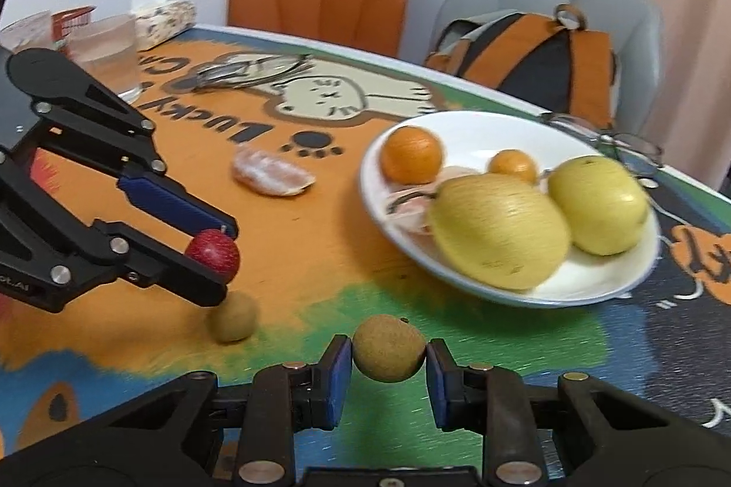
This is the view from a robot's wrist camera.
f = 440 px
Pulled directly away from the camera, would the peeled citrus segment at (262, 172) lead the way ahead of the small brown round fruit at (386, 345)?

yes

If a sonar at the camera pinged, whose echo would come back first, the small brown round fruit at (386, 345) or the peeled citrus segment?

the small brown round fruit

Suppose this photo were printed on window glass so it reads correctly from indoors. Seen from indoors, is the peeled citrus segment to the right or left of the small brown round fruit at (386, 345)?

left

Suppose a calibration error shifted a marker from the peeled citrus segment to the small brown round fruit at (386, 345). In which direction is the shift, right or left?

right

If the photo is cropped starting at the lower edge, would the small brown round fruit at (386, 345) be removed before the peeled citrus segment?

yes

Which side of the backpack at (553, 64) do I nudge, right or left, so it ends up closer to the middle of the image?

right

